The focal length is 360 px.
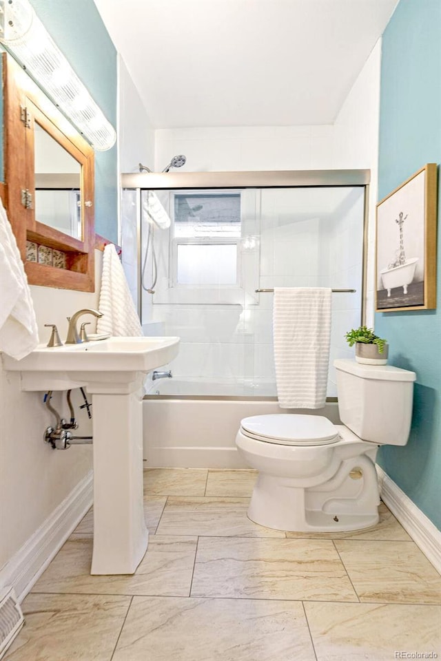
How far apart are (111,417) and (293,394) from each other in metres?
1.16

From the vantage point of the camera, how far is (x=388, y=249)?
5.93ft

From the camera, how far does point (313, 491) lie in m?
1.65

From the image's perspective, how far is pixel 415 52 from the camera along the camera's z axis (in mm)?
1585

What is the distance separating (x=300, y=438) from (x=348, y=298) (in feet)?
3.44

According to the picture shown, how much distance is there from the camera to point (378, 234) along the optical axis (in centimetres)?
194

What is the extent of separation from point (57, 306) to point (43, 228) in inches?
12.8

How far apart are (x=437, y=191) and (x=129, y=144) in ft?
6.01

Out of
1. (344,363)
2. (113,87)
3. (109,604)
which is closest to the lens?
(109,604)

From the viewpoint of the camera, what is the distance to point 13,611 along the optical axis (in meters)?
1.06

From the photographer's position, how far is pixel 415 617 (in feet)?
3.64

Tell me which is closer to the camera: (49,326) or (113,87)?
(49,326)

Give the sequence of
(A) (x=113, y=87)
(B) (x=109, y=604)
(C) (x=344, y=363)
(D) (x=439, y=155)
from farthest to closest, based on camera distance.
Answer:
1. (A) (x=113, y=87)
2. (C) (x=344, y=363)
3. (D) (x=439, y=155)
4. (B) (x=109, y=604)

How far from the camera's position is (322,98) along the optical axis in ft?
8.44

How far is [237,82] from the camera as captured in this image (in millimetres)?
2398

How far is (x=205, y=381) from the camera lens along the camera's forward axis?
7.53 feet

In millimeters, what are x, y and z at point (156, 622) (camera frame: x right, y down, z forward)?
(-190, 873, 1075)

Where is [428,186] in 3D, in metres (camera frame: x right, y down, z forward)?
(0.82, -0.57, 1.42)

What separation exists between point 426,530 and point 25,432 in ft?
5.11

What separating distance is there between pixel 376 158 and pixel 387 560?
6.49ft

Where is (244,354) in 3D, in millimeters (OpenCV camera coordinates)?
(159, 154, 2338)

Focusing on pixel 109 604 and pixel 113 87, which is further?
pixel 113 87
